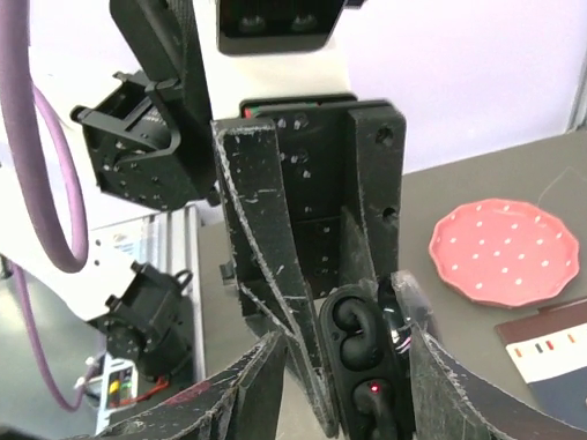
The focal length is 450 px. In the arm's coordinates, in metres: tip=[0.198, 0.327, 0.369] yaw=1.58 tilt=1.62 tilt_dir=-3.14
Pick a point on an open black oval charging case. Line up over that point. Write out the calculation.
Open black oval charging case: at (368, 393)
Where the gripper would land: (351, 373)
Error right in the image: about 0.006 m
Error up in the image: about -0.007 m
Image right, in the arm's axes = (cos(yaw), sin(yaw)) = (cos(1.58), sin(1.58)) = (-0.009, 1.000)
Image up, in the arm's axes = (-sin(yaw), cos(yaw)) = (-1.000, -0.009)
Move = error right * image right + error up * image up = 0.006 * (-0.009, 1.000) + (-0.007) * (-1.000, -0.009) = (0.007, 0.006) m
Target = tip + move = (0.198, 0.327) + (0.007, 0.006) = (0.205, 0.333) m
Length of the move = sqrt(0.007^2 + 0.006^2) = 0.009 m
Lined up before the move (within 0.02 m)? 0.009 < 0.02, so yes
